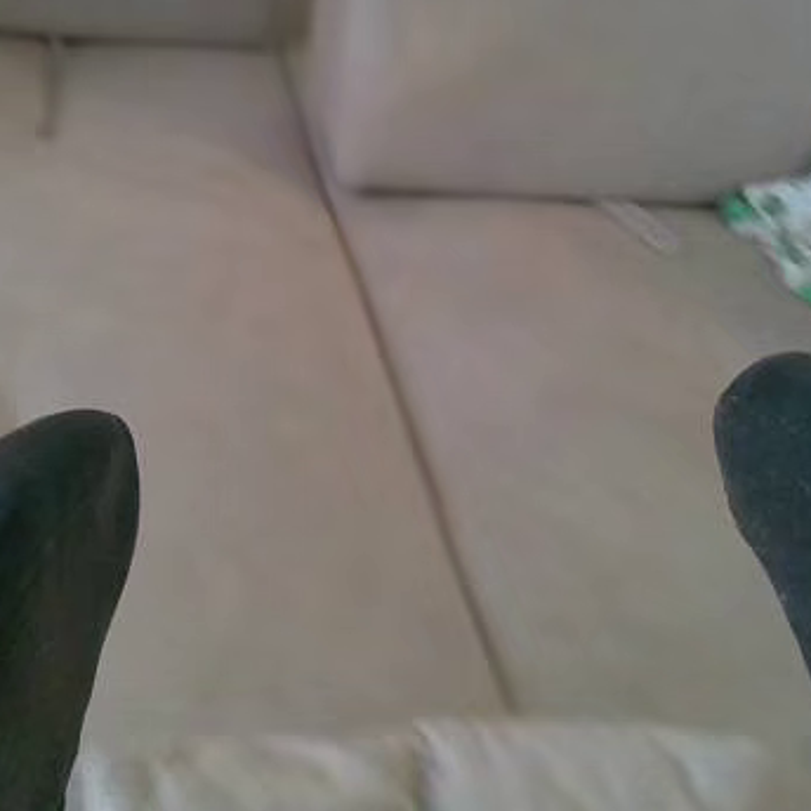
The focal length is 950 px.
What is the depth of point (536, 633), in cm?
61.4
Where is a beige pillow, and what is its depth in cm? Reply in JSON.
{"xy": [444, 802], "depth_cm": 36.1}
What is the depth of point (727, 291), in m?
0.918
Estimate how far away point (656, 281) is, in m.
0.906
